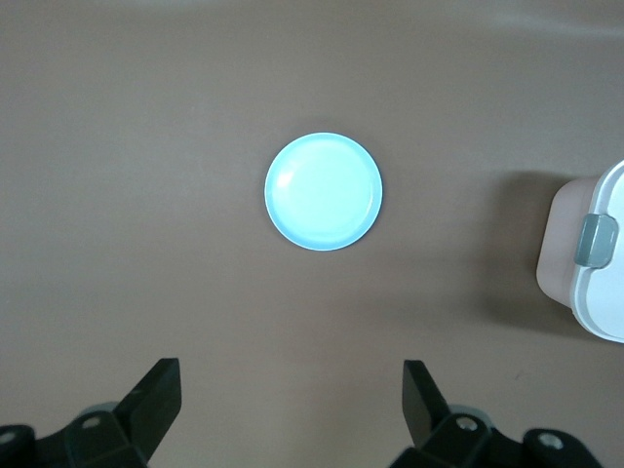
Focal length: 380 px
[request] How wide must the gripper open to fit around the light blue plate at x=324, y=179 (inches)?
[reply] 7.2 inches wide.
